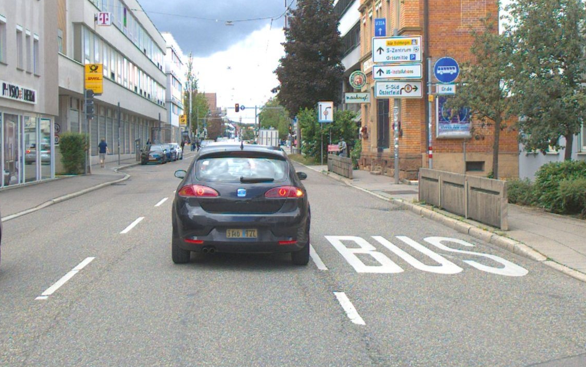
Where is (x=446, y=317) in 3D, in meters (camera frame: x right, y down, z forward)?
(1.38, 1.14, 7.66)

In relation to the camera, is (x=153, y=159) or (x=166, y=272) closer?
(x=166, y=272)

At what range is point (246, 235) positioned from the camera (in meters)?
9.69

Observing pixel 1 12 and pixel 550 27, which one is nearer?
pixel 550 27

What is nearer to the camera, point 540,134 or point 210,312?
point 210,312

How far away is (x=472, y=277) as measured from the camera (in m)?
9.95

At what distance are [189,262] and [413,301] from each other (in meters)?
2.99

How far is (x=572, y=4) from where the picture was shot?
16487 millimetres

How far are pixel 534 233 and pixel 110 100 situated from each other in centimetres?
4718

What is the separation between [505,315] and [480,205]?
7823 millimetres

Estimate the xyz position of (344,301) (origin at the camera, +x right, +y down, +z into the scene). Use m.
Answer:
(0.51, 1.10, 8.33)

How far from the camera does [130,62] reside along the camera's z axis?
227ft

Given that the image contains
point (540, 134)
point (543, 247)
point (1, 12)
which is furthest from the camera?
point (1, 12)

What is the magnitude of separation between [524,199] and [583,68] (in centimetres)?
333

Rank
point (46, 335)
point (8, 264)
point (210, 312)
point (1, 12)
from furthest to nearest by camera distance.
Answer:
point (1, 12), point (8, 264), point (210, 312), point (46, 335)

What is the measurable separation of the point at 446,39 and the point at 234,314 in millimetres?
24429

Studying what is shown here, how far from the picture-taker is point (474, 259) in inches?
456

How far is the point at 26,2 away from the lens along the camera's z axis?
2927 cm

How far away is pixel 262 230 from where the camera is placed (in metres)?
9.64

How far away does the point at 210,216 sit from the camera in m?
9.76

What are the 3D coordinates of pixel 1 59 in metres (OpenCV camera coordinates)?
(-9.45, -3.81, 26.63)

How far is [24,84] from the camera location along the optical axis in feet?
94.5

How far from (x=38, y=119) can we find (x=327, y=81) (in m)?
28.9
